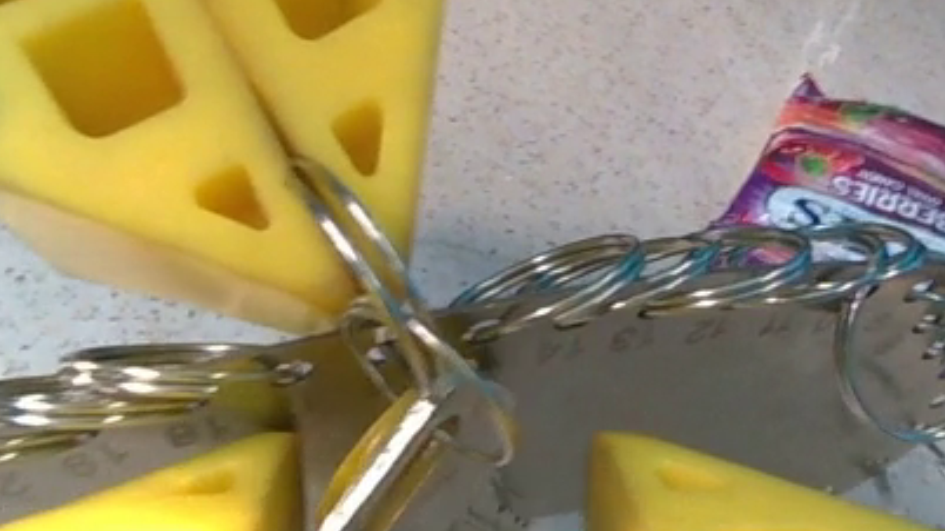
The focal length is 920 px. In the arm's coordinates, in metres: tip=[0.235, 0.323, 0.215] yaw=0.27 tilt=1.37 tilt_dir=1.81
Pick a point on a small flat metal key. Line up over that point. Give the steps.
Small flat metal key: at (391, 468)
Where the gripper would land: (445, 480)
Gap right in the picture ≈ -0.006 m
Gap up in the picture ≈ -0.003 m
Picture right, in the arm's axes = (cos(yaw), sin(yaw)) = (cos(0.27), sin(0.27)) = (0.964, 0.267)
Picture up, in the arm's axes = (-sin(yaw), cos(yaw)) = (-0.267, 0.964)
Move = gap right * picture right + gap up * picture up = -0.006 * (0.964, 0.267) + (-0.003) * (-0.267, 0.964) = (-0.005, -0.004) m
Target = tip + move = (0.235, 0.323) + (-0.005, -0.004) = (0.230, 0.319) m
Length of the move = sqrt((-0.005)^2 + (-0.004)^2) = 0.006 m
Lined up before the move (within 0.02 m)? 0.006 < 0.02, so yes
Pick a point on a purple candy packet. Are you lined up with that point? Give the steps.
Purple candy packet: at (885, 200)
Where the gripper would land: (445, 480)
Gap right in the picture ≈ 0.222 m
Gap up in the picture ≈ 0.254 m
Picture right, in the arm's axes = (cos(yaw), sin(yaw)) = (cos(0.27), sin(0.27)) = (0.964, 0.267)
Picture up, in the arm's axes = (-sin(yaw), cos(yaw)) = (-0.267, 0.964)
Move = gap right * picture right + gap up * picture up = 0.222 * (0.964, 0.267) + 0.254 * (-0.267, 0.964) = (0.146, 0.304) m
Target = tip + move = (0.235, 0.323) + (0.146, 0.304) = (0.381, 0.627) m
Length of the move = sqrt(0.146^2 + 0.304^2) = 0.337 m
Lined up (within 0.02 m)? 0.337 >= 0.02, so no
